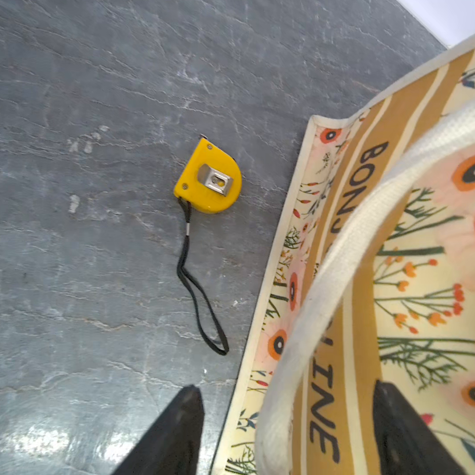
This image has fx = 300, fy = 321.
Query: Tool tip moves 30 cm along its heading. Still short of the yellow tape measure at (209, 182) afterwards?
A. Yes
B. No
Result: B
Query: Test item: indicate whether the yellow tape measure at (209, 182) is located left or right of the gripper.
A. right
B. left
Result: B
